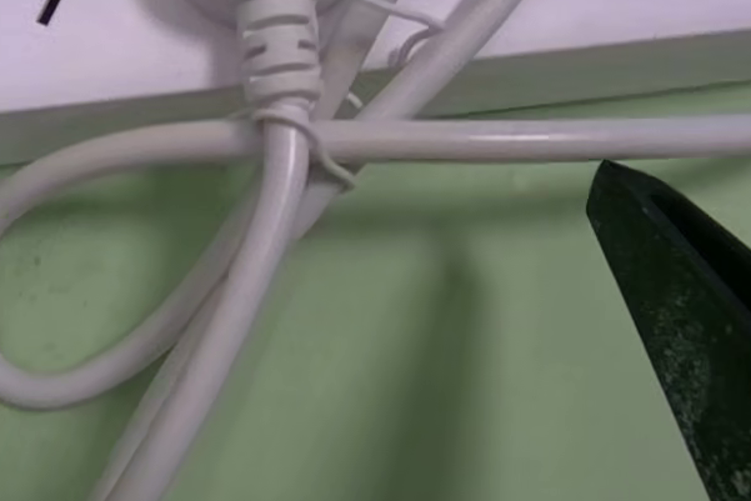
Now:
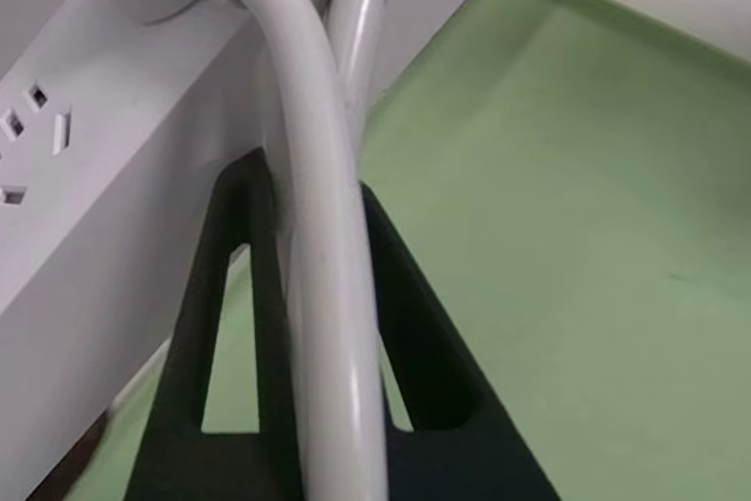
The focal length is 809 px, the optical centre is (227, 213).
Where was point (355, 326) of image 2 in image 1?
moved
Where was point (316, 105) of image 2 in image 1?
moved
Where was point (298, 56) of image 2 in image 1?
moved
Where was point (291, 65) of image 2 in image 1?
moved
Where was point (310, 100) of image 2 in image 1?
moved
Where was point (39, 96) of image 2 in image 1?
moved
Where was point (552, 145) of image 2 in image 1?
out of view
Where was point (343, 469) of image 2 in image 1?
moved
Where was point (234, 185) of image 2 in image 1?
on the gripper
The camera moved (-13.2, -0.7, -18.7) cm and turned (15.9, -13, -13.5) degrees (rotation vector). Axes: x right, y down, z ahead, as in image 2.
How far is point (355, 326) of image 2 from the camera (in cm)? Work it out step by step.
Same point in image 1: it moved, so can't triangulate
Depth by eye: about 9.0 cm
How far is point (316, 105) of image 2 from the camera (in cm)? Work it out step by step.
Same point in image 1: it moved, so can't triangulate
Depth by eye: about 10.3 cm
